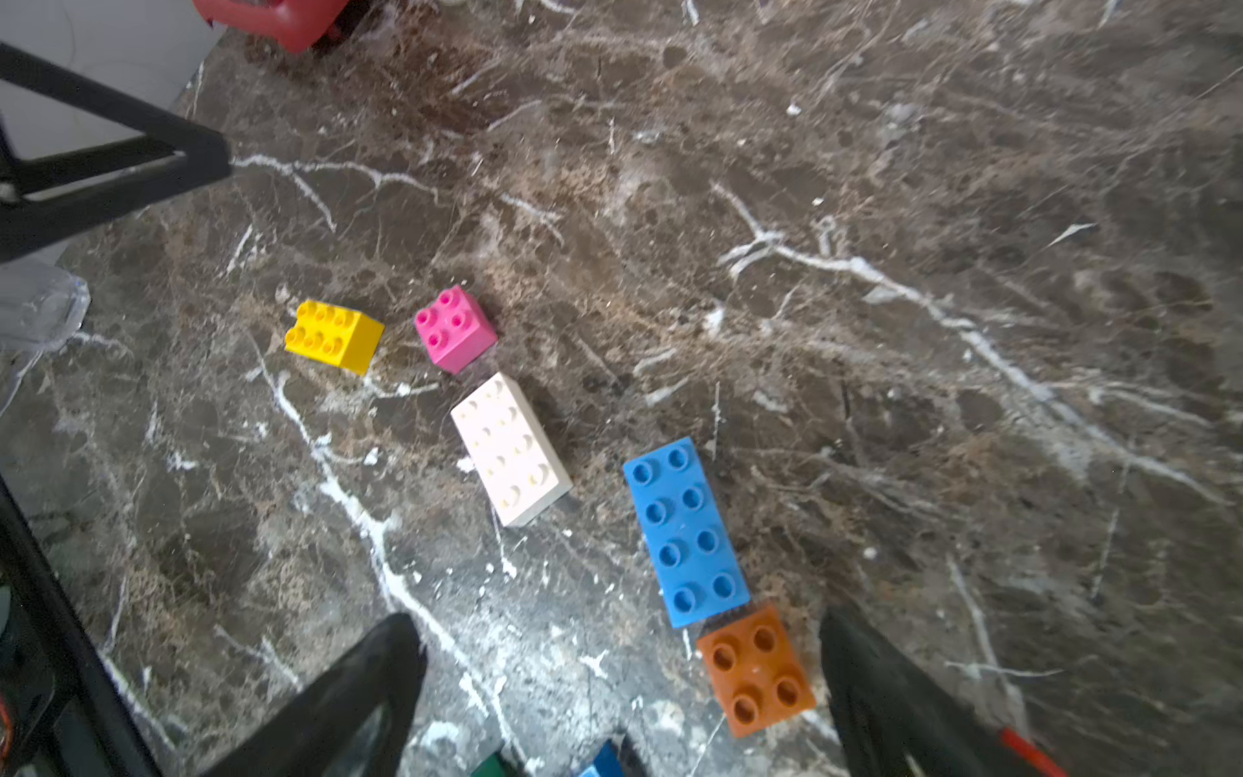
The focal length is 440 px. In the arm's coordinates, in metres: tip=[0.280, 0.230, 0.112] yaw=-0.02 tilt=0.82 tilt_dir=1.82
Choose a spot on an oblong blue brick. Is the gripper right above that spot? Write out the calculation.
Oblong blue brick: at (685, 531)
Spot straight below the gripper: (677, 597)
Offset right in the image ≈ 0.004 m
Offset up in the image ≈ 0.022 m
Image right, in the arm's axes = (cos(yaw), sin(yaw)) = (cos(-0.02), sin(-0.02)) = (1.000, -0.020)
Image up, in the arm's axes = (-sin(yaw), cos(yaw)) = (0.020, 1.000)
Move = offset right × image right + offset up × image up = 0.004 × (1.000, -0.020) + 0.022 × (0.020, 1.000) = (0.004, 0.022) m
Target = tip + move = (0.280, 0.230) + (0.004, 0.022) = (0.284, 0.252) m
Length of the move = √(0.004² + 0.022²) = 0.022 m
Lined up (within 0.02 m)? 0.022 ≥ 0.02, so no
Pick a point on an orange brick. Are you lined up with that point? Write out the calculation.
Orange brick: at (755, 671)
Spot straight below the gripper: (677, 597)
Offset right in the image ≈ 0.027 m
Offset up in the image ≈ -0.022 m
Image right, in the arm's axes = (cos(yaw), sin(yaw)) = (cos(-0.02), sin(-0.02)) = (1.000, -0.020)
Image up, in the arm's axes = (-sin(yaw), cos(yaw)) = (0.020, 1.000)
Move = offset right × image right + offset up × image up = 0.027 × (1.000, -0.020) + (-0.022) × (0.020, 1.000) = (0.027, -0.023) m
Target = tip + move = (0.280, 0.230) + (0.027, -0.023) = (0.307, 0.207) m
Length of the move = √(0.027² + (-0.023)²) = 0.035 m
Lined up (within 0.02 m)? 0.035 ≥ 0.02, so no
